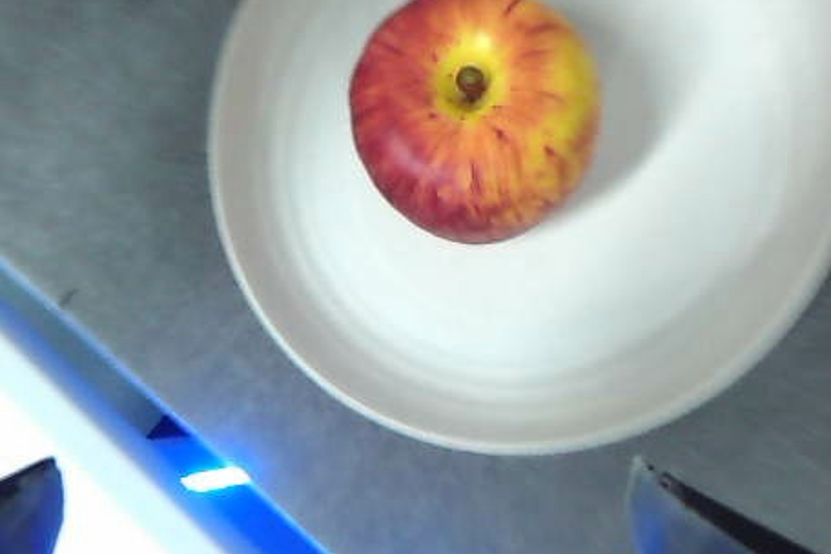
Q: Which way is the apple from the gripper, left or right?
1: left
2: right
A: 2
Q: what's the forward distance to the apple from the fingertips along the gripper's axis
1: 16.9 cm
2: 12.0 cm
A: 2
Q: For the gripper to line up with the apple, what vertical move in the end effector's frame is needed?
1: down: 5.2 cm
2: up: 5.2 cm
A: 2
